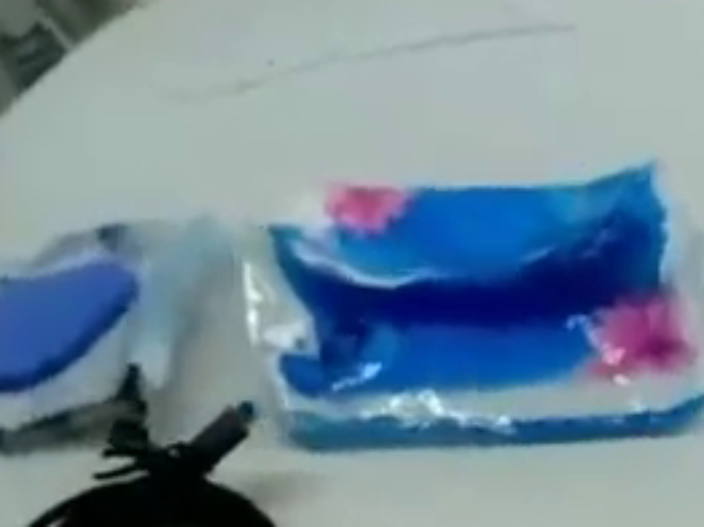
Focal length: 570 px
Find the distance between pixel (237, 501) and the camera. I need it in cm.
14.2 centimetres

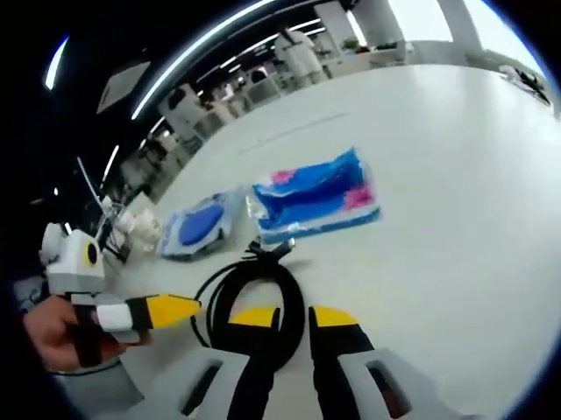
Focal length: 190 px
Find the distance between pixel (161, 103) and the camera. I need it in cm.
282.1 centimetres

